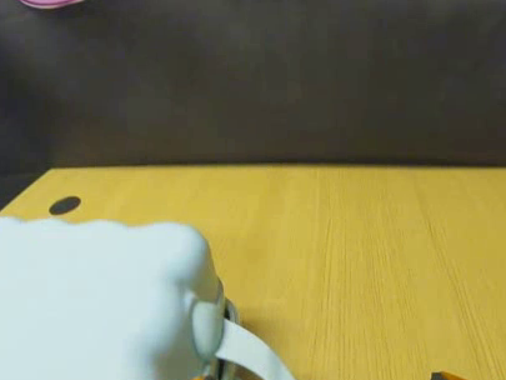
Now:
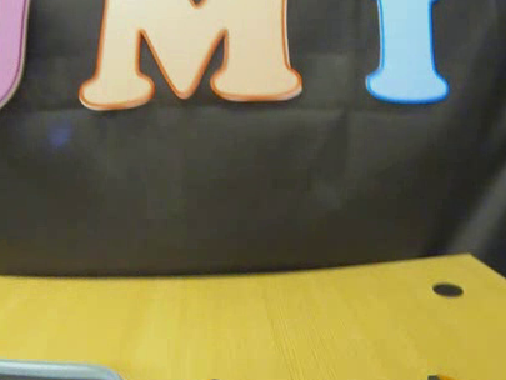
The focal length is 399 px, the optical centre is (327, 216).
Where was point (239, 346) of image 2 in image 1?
[386, 248]
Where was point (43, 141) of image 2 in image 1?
[162, 18]
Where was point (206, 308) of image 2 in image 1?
[353, 202]
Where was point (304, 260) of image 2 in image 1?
[459, 158]
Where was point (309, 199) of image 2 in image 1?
[473, 89]
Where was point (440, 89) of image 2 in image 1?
out of view
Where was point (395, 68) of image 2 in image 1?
out of view
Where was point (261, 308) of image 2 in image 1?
[416, 206]
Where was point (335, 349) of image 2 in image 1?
[501, 262]
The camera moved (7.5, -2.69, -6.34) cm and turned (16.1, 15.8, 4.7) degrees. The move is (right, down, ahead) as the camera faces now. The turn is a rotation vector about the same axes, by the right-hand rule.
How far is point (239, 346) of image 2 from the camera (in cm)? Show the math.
Match in image 1: (386, 248)
Lens distortion: too large to triangulate
Depth by eye ≈ 47.3 cm
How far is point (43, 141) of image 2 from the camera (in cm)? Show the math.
Match in image 1: (162, 18)
Lens distortion: too large to triangulate
Depth by eye ≈ 50.7 cm
